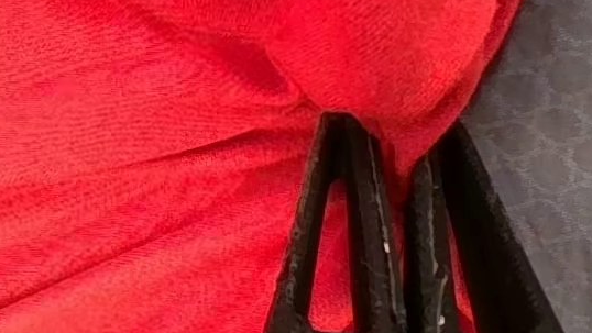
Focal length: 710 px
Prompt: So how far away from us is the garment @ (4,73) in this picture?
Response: 14 centimeters.

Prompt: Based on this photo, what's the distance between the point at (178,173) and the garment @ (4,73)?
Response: 4 centimeters.

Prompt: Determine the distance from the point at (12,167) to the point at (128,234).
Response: 3 centimeters.

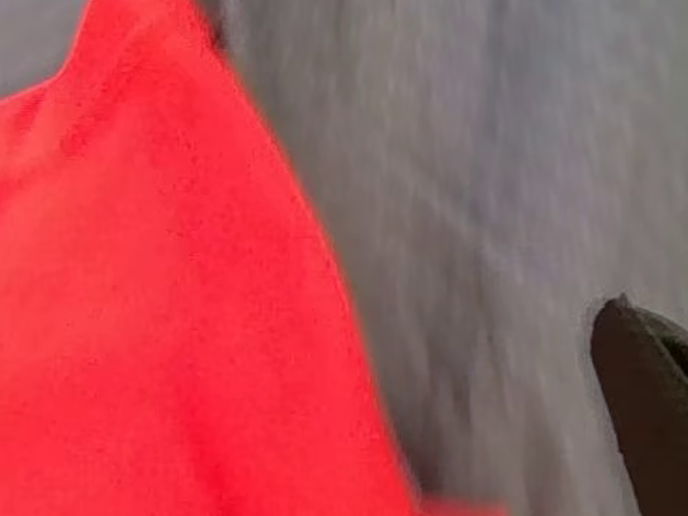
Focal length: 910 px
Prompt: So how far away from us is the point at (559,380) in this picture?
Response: 21 centimeters.

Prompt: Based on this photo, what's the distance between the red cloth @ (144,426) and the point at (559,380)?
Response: 9 centimeters.

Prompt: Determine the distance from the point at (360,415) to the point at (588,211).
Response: 7 centimeters.

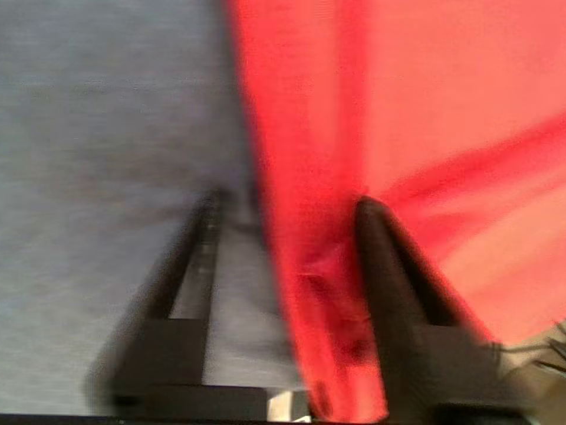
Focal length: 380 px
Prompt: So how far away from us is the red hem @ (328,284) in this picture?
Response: 11 centimeters.

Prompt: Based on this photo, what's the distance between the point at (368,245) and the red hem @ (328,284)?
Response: 2 centimeters.

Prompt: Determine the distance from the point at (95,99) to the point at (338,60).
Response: 6 centimeters.

